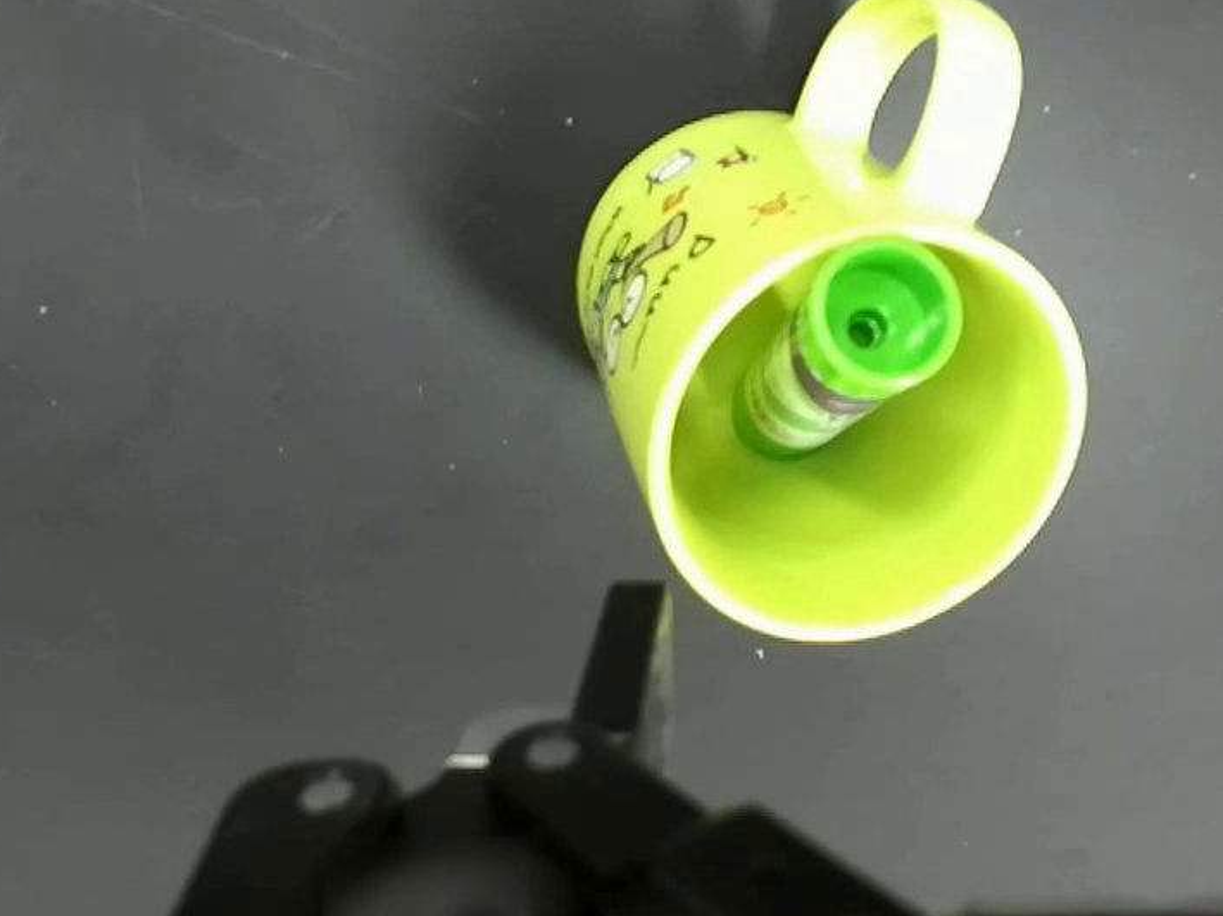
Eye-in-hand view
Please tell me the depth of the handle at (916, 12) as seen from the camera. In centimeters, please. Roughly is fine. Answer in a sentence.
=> The z-distance from the camera to the handle at (916, 12) is 25 cm.
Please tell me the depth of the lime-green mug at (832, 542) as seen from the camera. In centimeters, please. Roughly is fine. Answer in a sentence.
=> The z-distance from the camera to the lime-green mug at (832, 542) is 28 cm.
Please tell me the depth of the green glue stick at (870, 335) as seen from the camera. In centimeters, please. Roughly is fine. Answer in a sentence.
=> The z-distance from the camera to the green glue stick at (870, 335) is 23 cm.
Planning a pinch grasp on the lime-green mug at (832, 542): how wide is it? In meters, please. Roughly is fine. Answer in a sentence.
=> The breadth of the lime-green mug at (832, 542) is about 0.09 m.
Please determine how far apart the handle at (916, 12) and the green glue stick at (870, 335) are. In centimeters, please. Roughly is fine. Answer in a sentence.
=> Between the handle at (916, 12) and the green glue stick at (870, 335), the distance is 7 cm.
